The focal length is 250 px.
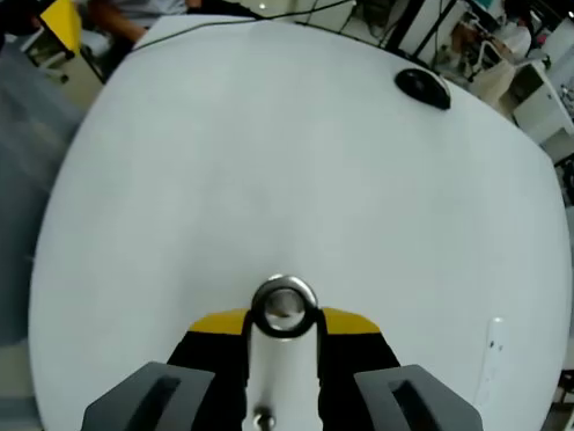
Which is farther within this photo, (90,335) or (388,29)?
(388,29)

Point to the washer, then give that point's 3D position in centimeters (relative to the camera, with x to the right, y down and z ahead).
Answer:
[282,307], at (-0.2, 5.1, 12.9)

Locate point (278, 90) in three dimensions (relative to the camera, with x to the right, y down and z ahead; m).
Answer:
(-0.009, -0.148, 0.267)

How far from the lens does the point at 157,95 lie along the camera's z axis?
9.44 inches

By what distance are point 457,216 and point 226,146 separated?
11.50 inches

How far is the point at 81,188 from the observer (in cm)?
19.3

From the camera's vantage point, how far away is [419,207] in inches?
9.97

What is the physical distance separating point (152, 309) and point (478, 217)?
1.331 feet

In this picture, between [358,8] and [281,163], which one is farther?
[358,8]

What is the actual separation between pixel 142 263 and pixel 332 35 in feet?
1.402

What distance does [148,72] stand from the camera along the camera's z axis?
0.249 m

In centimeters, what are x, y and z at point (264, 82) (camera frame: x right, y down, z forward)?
(-2.6, -16.1, 26.8)

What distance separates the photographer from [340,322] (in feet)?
0.304

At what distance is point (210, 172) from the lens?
8.78 inches

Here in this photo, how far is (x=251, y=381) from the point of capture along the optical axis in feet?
0.575

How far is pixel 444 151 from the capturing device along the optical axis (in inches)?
11.47

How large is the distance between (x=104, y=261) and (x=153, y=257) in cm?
5.3

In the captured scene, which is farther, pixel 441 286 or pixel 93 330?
pixel 441 286
